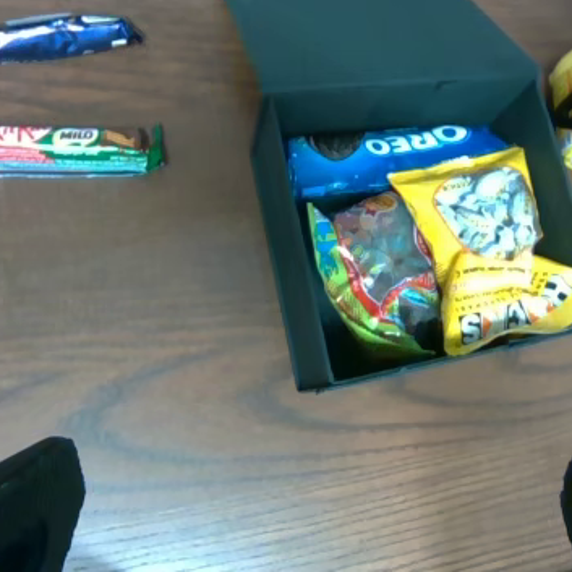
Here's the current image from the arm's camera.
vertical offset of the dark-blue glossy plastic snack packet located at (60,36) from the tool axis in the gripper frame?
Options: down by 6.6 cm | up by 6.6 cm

up by 6.6 cm

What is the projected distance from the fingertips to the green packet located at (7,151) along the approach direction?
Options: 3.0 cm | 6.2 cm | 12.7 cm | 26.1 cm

26.1 cm

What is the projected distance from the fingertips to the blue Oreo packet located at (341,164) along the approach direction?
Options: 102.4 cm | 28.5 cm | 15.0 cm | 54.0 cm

28.5 cm

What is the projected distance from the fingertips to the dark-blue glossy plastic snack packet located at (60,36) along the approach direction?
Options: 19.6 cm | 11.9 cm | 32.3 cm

32.3 cm

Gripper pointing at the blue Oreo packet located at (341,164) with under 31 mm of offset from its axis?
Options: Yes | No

Yes

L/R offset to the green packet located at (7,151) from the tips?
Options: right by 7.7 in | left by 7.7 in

left by 7.7 in

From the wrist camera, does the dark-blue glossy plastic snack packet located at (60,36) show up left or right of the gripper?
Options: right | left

left

